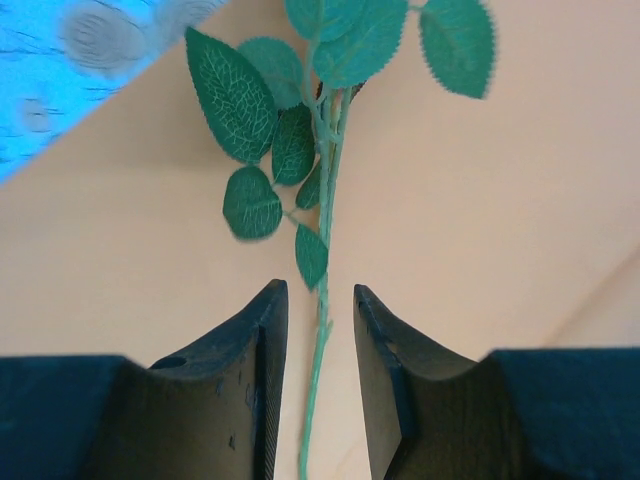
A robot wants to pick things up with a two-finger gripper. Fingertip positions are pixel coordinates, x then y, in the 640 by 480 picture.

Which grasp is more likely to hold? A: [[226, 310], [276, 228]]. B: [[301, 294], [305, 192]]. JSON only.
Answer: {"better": "B", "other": "finger_hits_object"}

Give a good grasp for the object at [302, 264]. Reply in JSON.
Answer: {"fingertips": [[287, 307], [319, 180]]}

